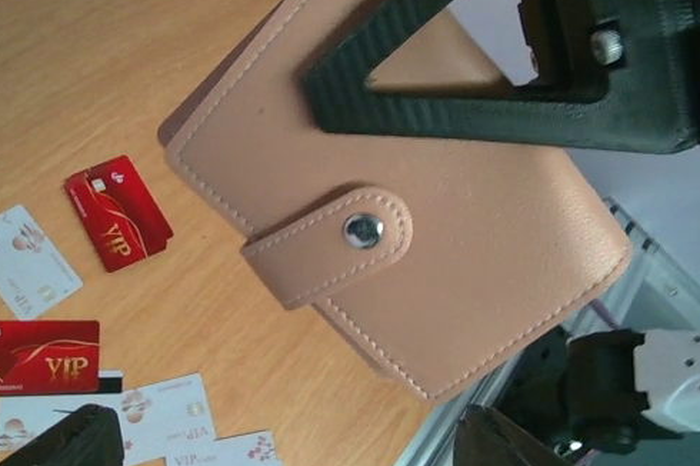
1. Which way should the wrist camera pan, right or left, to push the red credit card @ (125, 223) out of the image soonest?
right
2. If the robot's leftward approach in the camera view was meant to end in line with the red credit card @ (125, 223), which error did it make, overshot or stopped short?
stopped short
